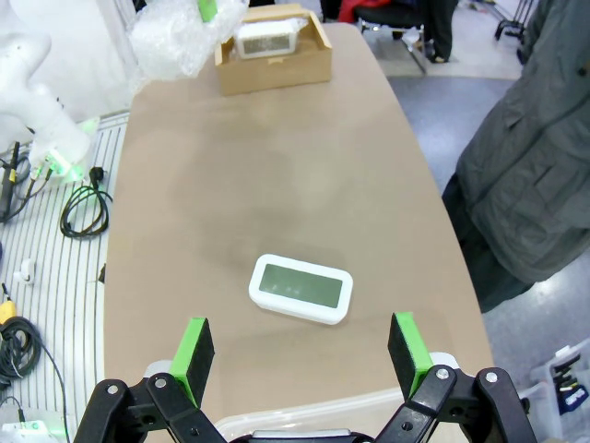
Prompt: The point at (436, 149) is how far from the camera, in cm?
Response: approximately 176.5 centimeters

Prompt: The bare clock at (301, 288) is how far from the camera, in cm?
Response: approximately 44.3 centimeters

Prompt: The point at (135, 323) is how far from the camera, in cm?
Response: approximately 47.1 centimeters

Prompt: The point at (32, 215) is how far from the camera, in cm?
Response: approximately 73.9 centimeters

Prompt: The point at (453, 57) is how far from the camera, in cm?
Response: approximately 221.8 centimeters

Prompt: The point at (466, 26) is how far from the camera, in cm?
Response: approximately 251.4 centimeters

